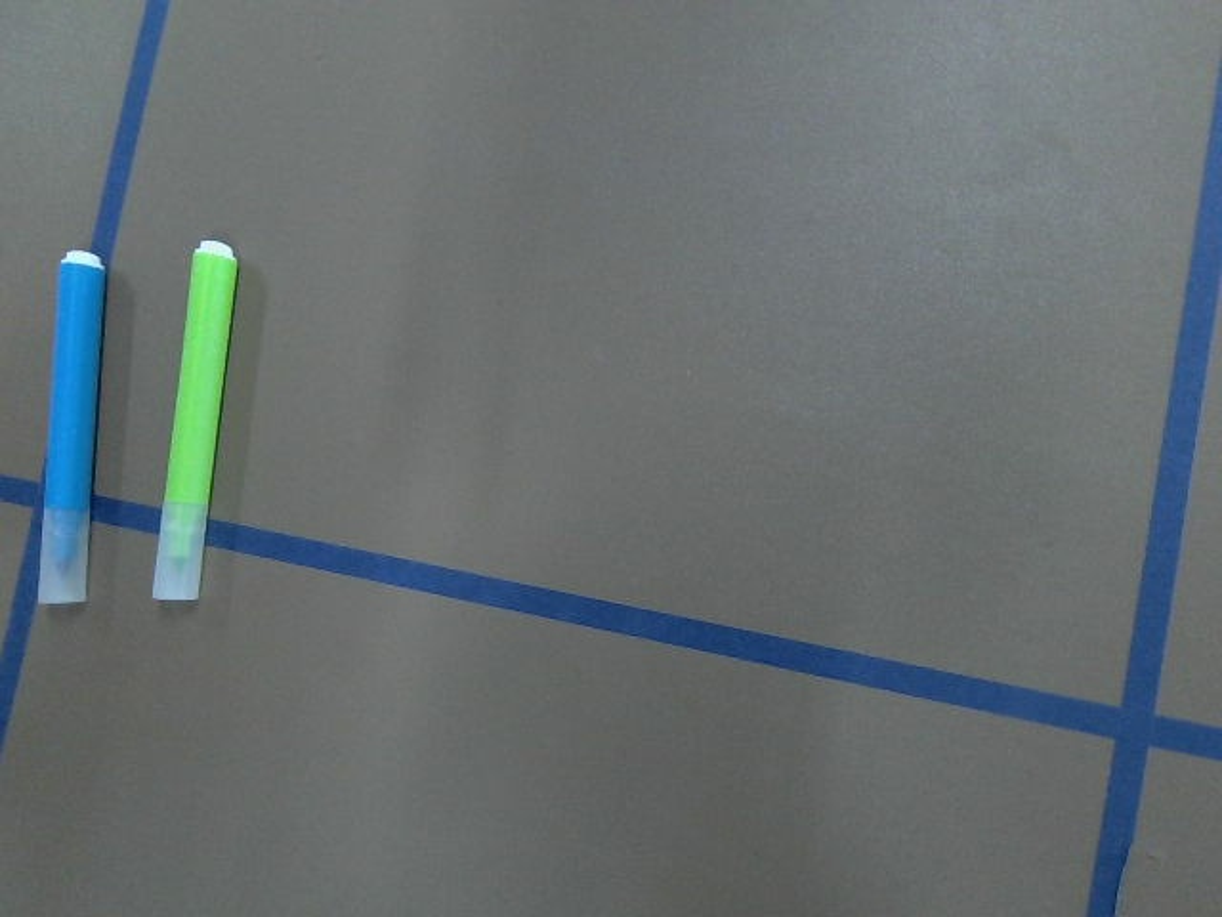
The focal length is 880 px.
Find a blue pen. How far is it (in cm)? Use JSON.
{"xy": [83, 276], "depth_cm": 33.3}
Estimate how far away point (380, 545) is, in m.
0.322
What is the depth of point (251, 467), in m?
0.332
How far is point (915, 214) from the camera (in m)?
0.304
